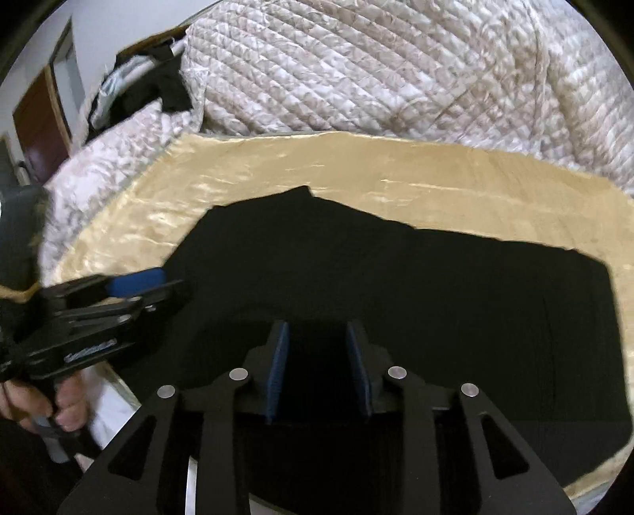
Depth of the spot at (394, 158) from the viewer?
31 cm
Could you figure out which of the spot at (253, 181) and the spot at (260, 75) is farther away?
the spot at (260, 75)
Need the farther of the spot at (479, 109) and the spot at (404, 189) from the camera.
the spot at (479, 109)
